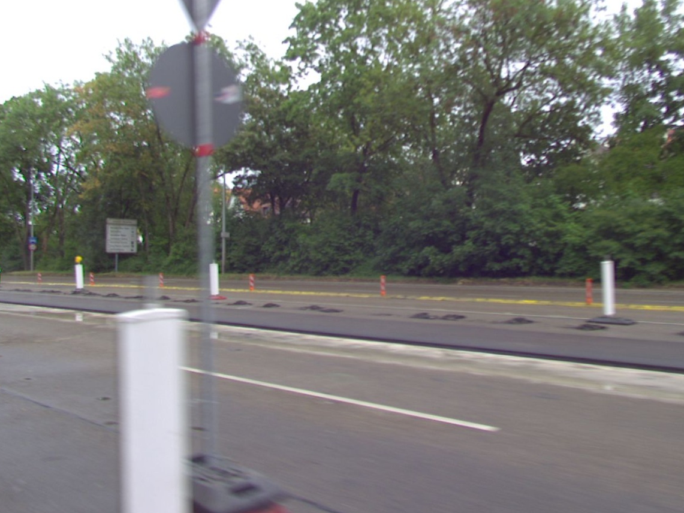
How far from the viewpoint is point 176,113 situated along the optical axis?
3.30 metres

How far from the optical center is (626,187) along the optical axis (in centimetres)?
2456

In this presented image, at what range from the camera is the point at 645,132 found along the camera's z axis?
28300 mm

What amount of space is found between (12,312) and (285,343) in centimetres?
1218

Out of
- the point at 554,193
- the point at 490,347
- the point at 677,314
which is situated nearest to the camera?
the point at 490,347

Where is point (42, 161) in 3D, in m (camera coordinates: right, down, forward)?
(-25.38, -7.85, 51.67)

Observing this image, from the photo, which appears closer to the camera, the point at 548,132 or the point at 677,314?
the point at 677,314

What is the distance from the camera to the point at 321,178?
1547 inches

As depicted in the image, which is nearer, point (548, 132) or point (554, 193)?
point (554, 193)

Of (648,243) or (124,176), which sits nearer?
(648,243)

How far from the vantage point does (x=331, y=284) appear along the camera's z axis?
30.2 metres

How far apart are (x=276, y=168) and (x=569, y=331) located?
25475 mm

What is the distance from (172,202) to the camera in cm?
4610

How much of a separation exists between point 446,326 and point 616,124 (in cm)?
2439

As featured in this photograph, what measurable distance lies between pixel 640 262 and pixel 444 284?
8.42 m

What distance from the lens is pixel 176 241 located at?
4609 centimetres

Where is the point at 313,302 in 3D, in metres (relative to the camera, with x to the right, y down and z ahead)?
(-0.89, 1.46, 19.45)

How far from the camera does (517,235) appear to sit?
2527cm

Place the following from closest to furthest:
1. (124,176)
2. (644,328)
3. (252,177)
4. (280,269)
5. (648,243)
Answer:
(644,328) < (648,243) < (280,269) < (252,177) < (124,176)

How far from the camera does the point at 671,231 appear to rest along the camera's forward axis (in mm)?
21404

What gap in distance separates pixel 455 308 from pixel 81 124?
129 feet

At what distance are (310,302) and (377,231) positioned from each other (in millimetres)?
16862

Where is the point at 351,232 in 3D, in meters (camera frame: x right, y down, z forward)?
(0.55, -1.29, 33.31)
